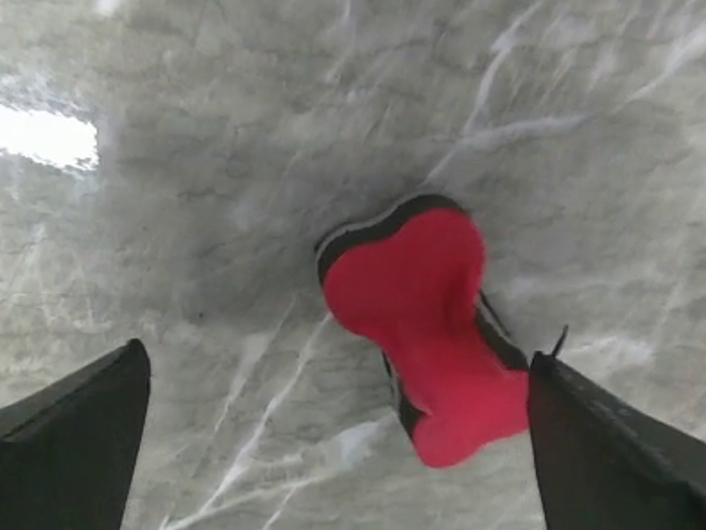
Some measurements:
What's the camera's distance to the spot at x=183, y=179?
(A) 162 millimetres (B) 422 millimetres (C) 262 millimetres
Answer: (A) 162 millimetres
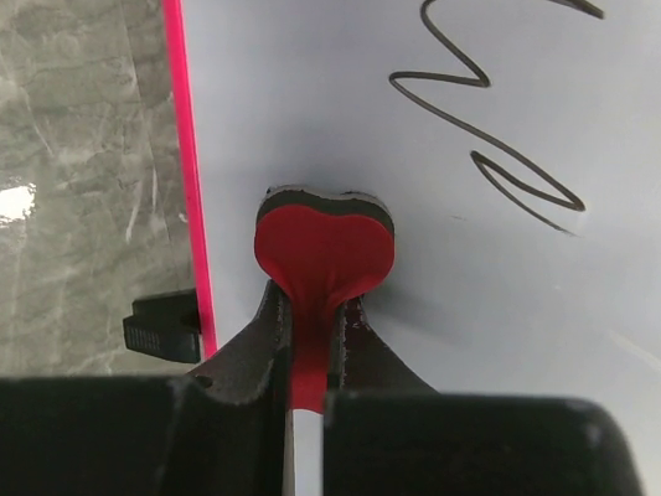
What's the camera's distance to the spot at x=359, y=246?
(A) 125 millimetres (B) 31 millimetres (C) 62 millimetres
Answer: (A) 125 millimetres
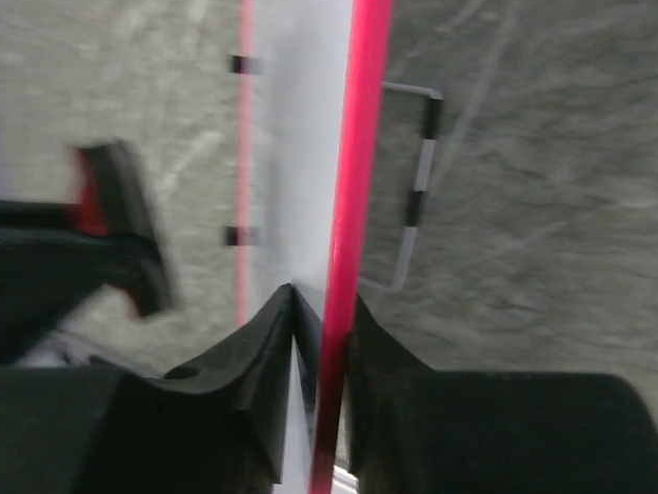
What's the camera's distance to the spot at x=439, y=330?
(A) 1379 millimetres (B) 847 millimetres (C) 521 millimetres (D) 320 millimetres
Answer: (D) 320 millimetres
